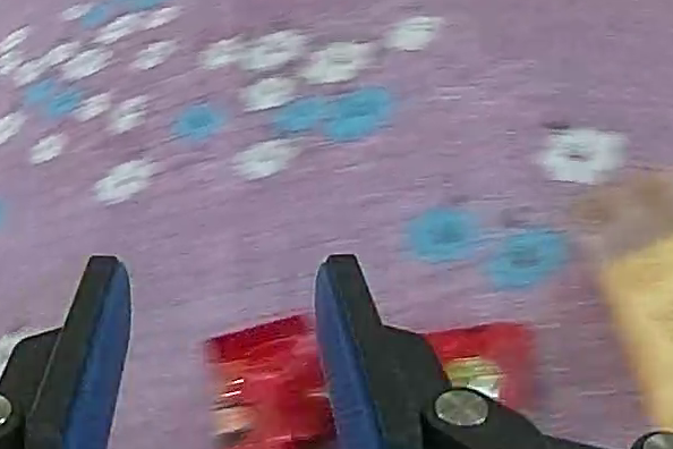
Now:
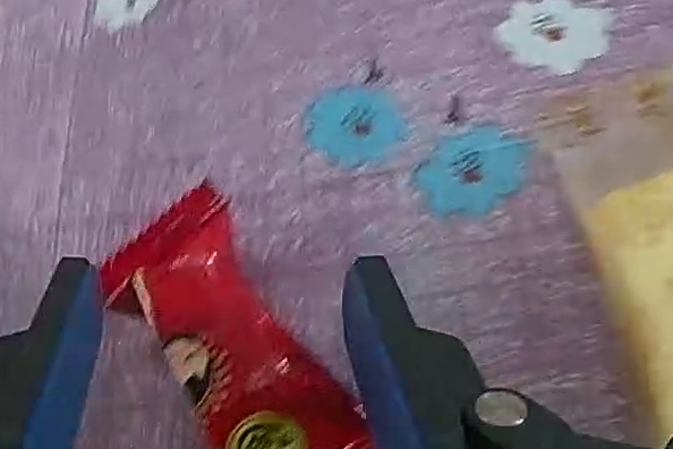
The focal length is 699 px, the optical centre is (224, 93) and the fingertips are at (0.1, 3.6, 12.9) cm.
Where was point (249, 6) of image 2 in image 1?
[359, 155]
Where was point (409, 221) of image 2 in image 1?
[481, 297]
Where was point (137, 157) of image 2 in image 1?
[285, 272]
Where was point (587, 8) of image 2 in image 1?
[604, 134]
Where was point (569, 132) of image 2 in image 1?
[590, 223]
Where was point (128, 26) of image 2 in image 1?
[267, 176]
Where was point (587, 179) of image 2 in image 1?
[604, 254]
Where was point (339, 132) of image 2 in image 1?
[429, 242]
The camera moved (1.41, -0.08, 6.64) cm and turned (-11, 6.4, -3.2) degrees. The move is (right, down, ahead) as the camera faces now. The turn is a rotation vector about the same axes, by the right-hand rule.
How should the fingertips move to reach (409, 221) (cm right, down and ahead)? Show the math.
Match in image 1: (481, 297)
Lens distortion: too large to triangulate
Estimated depth ~ 13.7 cm
Right of the camera ~ 3.8 cm
Down from the camera ~ 2.6 cm
From the fingertips = (right, down, depth) - fingertips = (3.8, 2.6, 13.7) - (0.1, 3.6, 12.9) = (3.7, -1.0, 0.8) cm
Between the fingers? maybe
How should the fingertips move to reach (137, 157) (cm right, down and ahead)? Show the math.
Match in image 1: (285, 272)
Lens distortion: small
Corrected for the turn = (285, 272) rotated by (11, -6.4, 3.2) degrees = (200, 135)
Parallax in x = 200 - 137 = 63 px
Pixels from centre = 200 - 224 = -24 px
Depth = (focal length * move right - pixels from centre * move ahead) / parallax = (699 * 1.41 - (-24) * 6.64) / 63 = (985.59 - (-159.36)) / 63 = 1144.95 / 63 = 18.2 cm
Right of the camera = (x - centre x) * depth / focal length = (137 - 224) * 18.2 / 699 = -2.3 cm
Down from the camera = (y - centre y) * depth / focal length = (157 - 93) * 18.2 / 699 = 1.7 cm
From the fingertips = (right, down, depth) - fingertips = (-2.3, 1.7, 18.2) - (0.1, 3.6, 12.9) = (-2.4, -1.9, 5.3) cm
Between the fingers? no
